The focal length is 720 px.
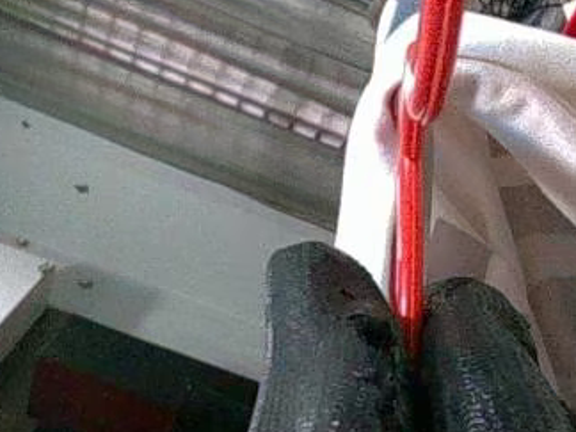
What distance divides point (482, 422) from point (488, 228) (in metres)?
0.078

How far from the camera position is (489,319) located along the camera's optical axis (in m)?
0.079

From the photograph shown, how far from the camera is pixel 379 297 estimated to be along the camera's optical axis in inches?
3.16

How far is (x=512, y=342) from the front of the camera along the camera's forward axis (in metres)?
0.074

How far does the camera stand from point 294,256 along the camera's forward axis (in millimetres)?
92

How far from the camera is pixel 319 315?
0.076 meters

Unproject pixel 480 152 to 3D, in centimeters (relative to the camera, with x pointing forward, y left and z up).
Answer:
(13.8, -3.8, 1.3)

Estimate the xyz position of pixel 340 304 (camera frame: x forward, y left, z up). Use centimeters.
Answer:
(7.7, -0.6, -1.0)

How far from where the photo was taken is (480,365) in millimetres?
70

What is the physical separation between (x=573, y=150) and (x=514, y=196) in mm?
17

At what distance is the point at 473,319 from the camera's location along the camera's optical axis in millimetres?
79

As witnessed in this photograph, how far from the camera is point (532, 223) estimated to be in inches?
5.73

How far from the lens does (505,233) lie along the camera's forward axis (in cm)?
14.2

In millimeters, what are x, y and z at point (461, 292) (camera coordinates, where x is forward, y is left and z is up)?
(86, -21, -9)

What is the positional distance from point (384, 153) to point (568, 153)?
3.8cm
